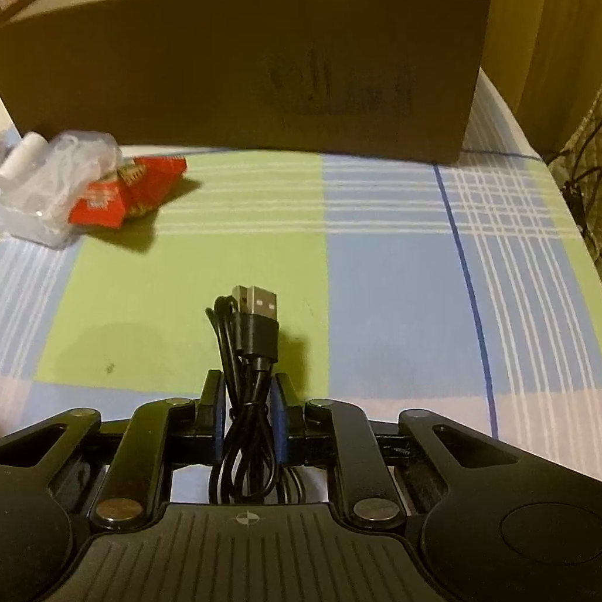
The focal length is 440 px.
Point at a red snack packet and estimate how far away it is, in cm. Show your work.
Position in the image: (138, 188)
Opposite edges: (72, 223), (185, 161)
Apparent size = √((185 − 72)² + (223 − 161)²) = 129 px
True size ≈ 8.0 cm
Distance from the camera = focal length × true size ÷ apparent size = 440 × 8.0 ÷ 129 = 27.3 cm
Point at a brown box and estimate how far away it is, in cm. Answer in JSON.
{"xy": [288, 34], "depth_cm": 21.3}
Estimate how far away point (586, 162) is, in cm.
58.7
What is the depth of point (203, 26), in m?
0.218
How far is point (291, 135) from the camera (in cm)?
27.4
